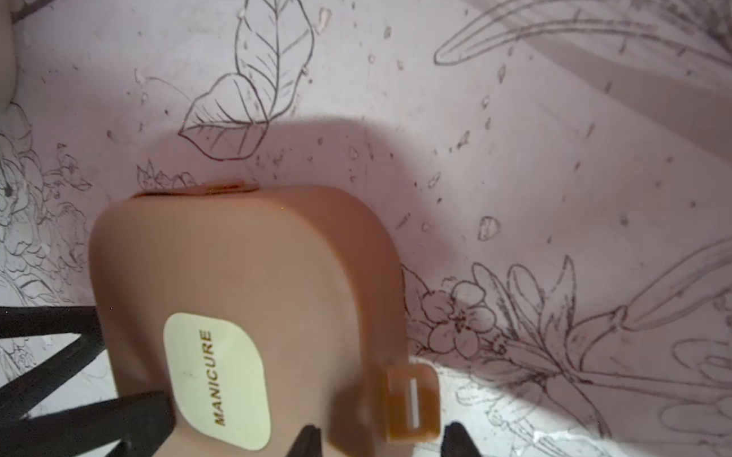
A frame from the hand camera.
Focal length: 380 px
Check whether the distance from the camera to the clasp at (x=411, y=400) is below 20 centimetres. Yes or no? -> Yes
How far from the camera would you say the surface at (x=378, y=335) is? -> 9.5 centimetres
Find the distance between the clasp at (x=411, y=400) and the surface at (x=558, y=225). -> 5.4 centimetres
What's the camera's distance to the surface at (x=316, y=444)? -> 8.7 centimetres
How far is the surface at (x=637, y=286) from me, looking through this camera? -> 8.6 centimetres
